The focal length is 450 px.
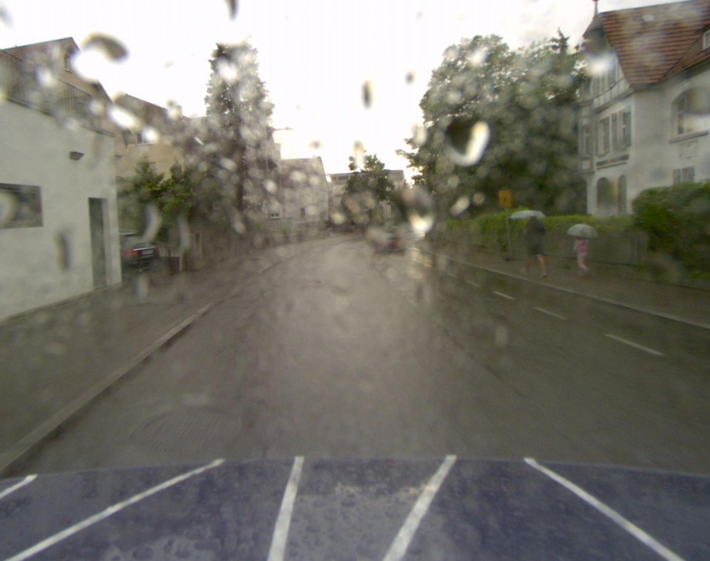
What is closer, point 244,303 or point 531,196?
point 244,303

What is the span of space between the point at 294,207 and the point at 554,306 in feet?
211

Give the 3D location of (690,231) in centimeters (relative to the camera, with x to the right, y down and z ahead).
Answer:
(644, -101, 960)

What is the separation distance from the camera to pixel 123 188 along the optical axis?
19900 mm

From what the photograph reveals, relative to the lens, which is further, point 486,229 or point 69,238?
point 486,229

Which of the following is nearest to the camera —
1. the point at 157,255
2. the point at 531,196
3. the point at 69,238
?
the point at 69,238

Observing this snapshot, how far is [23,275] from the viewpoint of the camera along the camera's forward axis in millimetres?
6962

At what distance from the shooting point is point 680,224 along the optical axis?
9.80 metres

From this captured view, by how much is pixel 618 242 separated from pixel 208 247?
1272cm

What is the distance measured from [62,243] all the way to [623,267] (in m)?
12.8

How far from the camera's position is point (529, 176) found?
3504 centimetres

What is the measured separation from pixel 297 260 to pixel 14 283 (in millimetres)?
14972

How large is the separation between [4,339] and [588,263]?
1268cm

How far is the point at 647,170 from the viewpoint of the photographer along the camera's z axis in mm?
23514

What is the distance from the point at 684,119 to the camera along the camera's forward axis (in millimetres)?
22504

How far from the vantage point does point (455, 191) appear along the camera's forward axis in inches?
1453

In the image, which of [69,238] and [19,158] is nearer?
[19,158]

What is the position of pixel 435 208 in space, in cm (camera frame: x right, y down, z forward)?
(686, -657, 4084)

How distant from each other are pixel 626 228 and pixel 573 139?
1046 inches

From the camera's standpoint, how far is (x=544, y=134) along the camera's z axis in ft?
121

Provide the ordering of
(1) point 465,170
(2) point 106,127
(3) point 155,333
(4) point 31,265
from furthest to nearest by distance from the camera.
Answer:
1. (1) point 465,170
2. (2) point 106,127
3. (4) point 31,265
4. (3) point 155,333

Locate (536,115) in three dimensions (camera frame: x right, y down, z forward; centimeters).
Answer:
(1374, -1293, 3562)

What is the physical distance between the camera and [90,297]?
915 centimetres
